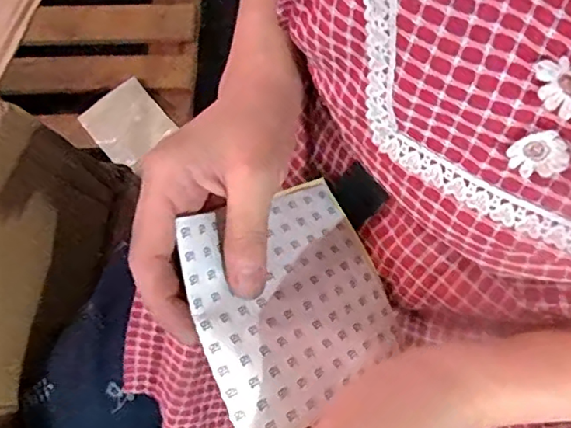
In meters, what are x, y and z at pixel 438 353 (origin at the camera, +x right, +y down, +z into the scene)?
(0.078, 0.070, 0.276)

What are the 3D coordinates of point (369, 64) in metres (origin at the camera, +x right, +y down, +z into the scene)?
(0.039, -0.069, 0.256)

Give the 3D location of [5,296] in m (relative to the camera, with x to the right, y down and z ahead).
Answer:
(-0.258, 0.076, 0.552)

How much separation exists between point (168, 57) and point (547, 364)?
99.4 centimetres

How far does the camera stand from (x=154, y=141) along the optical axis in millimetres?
1048

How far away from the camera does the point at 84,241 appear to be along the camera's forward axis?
0.65 metres

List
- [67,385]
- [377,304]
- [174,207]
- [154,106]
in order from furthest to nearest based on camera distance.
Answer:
[154,106] > [67,385] > [377,304] > [174,207]

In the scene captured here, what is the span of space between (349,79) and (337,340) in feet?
0.48

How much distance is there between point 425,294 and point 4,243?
41.3 cm

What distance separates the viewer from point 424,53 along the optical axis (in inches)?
9.11

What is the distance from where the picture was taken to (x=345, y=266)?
1.124 feet

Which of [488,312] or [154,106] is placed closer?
[488,312]

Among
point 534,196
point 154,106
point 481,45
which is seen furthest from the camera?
point 154,106

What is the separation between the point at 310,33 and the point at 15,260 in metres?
0.42

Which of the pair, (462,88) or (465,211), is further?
(465,211)

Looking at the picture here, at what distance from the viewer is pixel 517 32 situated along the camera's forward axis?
21.6 cm

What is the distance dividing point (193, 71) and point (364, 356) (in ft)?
2.87

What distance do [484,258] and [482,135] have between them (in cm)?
7.2

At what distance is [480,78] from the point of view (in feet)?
0.75

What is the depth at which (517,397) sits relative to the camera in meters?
0.27

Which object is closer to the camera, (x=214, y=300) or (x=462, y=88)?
(x=462, y=88)

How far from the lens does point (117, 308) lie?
66.8cm

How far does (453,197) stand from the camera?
0.26m
